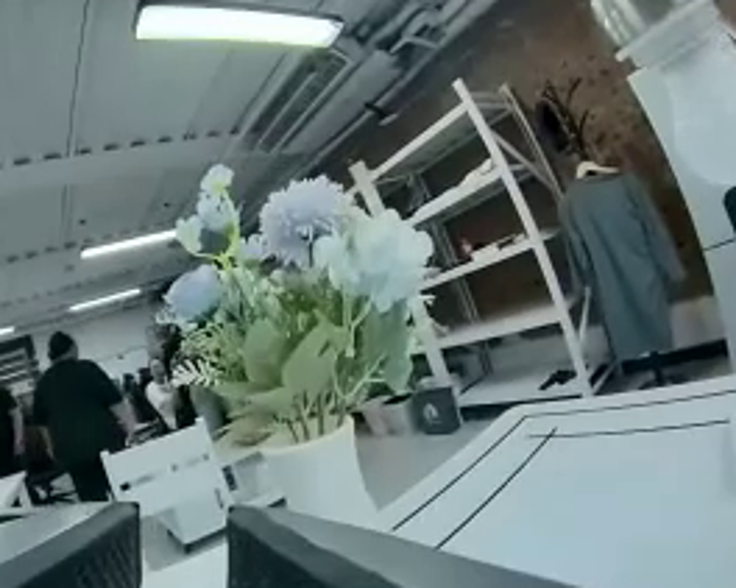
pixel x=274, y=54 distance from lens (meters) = 2.74
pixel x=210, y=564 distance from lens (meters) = 1.10
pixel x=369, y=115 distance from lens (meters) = 3.63
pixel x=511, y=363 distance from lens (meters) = 3.33
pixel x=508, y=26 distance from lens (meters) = 2.71
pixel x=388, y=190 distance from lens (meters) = 3.54
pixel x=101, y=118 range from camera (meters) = 2.36
